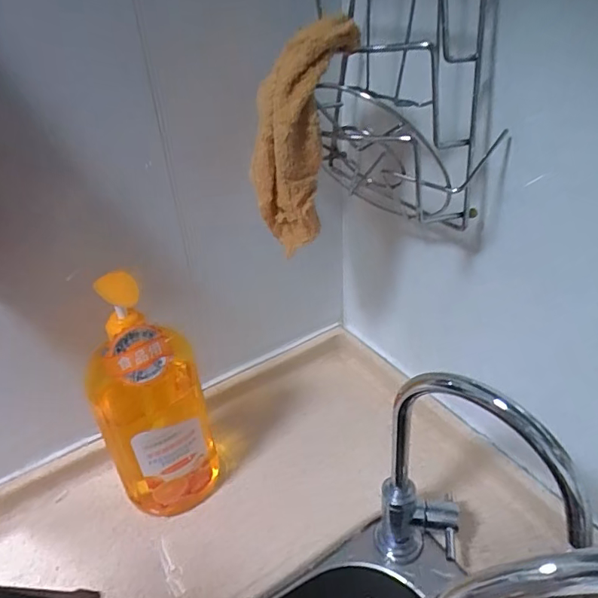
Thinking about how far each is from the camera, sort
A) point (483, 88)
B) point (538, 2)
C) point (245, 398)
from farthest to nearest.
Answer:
point (245, 398), point (483, 88), point (538, 2)

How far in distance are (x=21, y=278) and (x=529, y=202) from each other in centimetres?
55.9

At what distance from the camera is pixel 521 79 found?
1.316 feet

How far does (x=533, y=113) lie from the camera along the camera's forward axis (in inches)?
16.14

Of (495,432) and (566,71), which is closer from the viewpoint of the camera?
(566,71)

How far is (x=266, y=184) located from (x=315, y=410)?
1.128 ft

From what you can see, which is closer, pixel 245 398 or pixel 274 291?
pixel 274 291

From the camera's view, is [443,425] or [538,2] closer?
[538,2]

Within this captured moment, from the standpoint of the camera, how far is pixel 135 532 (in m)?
0.55

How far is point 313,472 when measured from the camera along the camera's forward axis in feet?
1.97

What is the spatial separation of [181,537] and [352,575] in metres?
0.19

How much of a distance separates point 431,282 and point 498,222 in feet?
0.44

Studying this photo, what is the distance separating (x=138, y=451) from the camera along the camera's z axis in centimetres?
48.8

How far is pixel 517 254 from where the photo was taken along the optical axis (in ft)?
1.55

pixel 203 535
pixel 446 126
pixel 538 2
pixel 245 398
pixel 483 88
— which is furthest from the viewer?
pixel 245 398

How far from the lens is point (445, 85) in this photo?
1.458 ft

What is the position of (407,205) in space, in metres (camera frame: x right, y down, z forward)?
(0.107, -0.092, 0.485)

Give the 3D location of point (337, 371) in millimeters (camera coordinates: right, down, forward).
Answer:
(56, 107, 721)

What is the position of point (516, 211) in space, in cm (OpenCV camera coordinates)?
(20.3, -8.2, 45.5)

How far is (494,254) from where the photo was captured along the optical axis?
484 mm

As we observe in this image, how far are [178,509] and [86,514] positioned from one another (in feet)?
0.37

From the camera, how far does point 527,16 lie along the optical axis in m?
0.37

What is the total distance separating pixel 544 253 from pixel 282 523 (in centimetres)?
39.7
